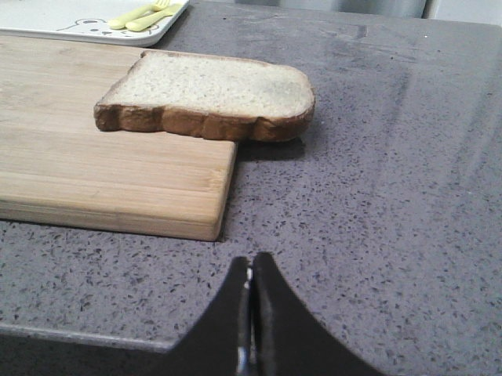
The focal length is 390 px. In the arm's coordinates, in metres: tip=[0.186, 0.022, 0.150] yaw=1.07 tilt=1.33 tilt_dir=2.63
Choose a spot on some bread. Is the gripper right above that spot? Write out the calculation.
Bread: pixel (209, 97)
Going straight down, the gripper lands at: (253, 370)
Gap right in the image ≈ -0.029 m
Gap up in the image ≈ 0.167 m
Image right, in the arm's axes = (cos(yaw), sin(yaw)) = (cos(1.07), sin(1.07)) = (0.480, 0.877)
Image up, in the arm's axes = (-sin(yaw), cos(yaw)) = (-0.877, 0.480)
Move = gap right · image right + gap up · image up = -0.029 · (0.480, 0.877) + 0.167 · (-0.877, 0.480) = (-0.160, 0.055) m
Goal = tip + move = (0.186, 0.022) + (-0.160, 0.055) = (0.026, 0.077) m
Distance to move = √((-0.160)² + 0.055²) = 0.169 m
Lined up (within 0.02 m)? 0.169 ≥ 0.02, so no
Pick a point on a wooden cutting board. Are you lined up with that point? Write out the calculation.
Wooden cutting board: pixel (70, 174)
Going straight down, the gripper lands at: (253, 370)
Gap right in the image ≈ -0.097 m
Gap up in the image ≈ 0.094 m
Image right, in the arm's axes = (cos(yaw), sin(yaw)) = (cos(1.07), sin(1.07)) = (0.480, 0.877)
Image up, in the arm's axes = (-sin(yaw), cos(yaw)) = (-0.877, 0.480)
Move = gap right · image right + gap up · image up = -0.097 · (0.480, 0.877) + 0.094 · (-0.877, 0.480) = (-0.129, -0.040) m
Goal = tip + move = (0.186, 0.022) + (-0.129, -0.040) = (0.057, -0.018) m
Distance to move = √((-0.129)² + (-0.040)²) = 0.135 m
Lined up (within 0.02 m)? 0.135 ≥ 0.02, so no
